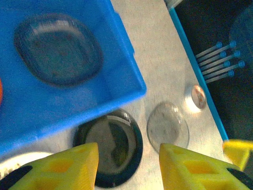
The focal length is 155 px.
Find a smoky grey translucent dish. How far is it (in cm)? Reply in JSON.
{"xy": [57, 49], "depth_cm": 28.9}
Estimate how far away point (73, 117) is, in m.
0.189
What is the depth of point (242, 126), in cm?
55.5
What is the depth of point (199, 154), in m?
0.074
